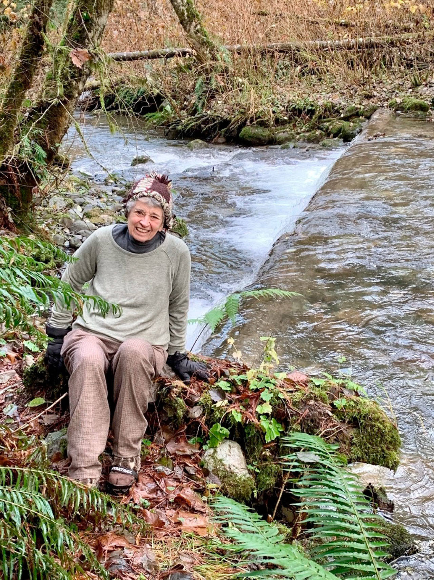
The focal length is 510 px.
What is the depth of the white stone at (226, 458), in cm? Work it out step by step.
Edges: (202, 458), (245, 459)
True size ≈ 25.0 cm
Size in the image = sqrt((245 - 202)^2 + (459 - 458)^2) = 43 px
Depth = focal length * true size / size in the image = 510 * 25.0 / 43 = 296.5 cm
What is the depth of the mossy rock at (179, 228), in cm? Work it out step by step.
Edges: (183, 219), (177, 235)
True size ≈ 28.0 cm
Size in the image = sqrt((183 - 177)^2 + (235 - 219)^2) = 17 px
Depth = focal length * true size / size in the image = 510 * 28.0 / 17 = 840.0 cm
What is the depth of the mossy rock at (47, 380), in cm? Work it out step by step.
Edges: (22, 379), (68, 379)
True size ≈ 29.0 cm
Size in the image = 68 - 22 = 46 px
Depth = focal length * true size / size in the image = 510 * 29.0 / 46 = 321.5 cm
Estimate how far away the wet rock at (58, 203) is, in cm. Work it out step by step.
Edges: (48, 203), (67, 203)
True size ≈ 30.8 cm
Size in the image = 67 - 48 = 19 px
Depth = focal length * true size / size in the image = 510 * 30.8 / 19 = 826.7 cm
